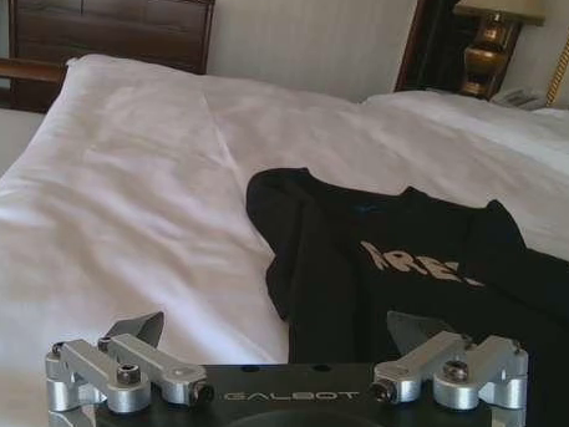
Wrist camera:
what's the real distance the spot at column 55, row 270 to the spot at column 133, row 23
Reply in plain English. Close to 2.77 metres.
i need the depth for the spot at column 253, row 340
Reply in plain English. 0.36 metres, roughly.
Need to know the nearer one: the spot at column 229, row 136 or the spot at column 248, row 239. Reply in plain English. It looks like the spot at column 248, row 239 is nearer.
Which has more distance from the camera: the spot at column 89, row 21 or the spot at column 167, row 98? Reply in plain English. The spot at column 89, row 21, it's more distant.
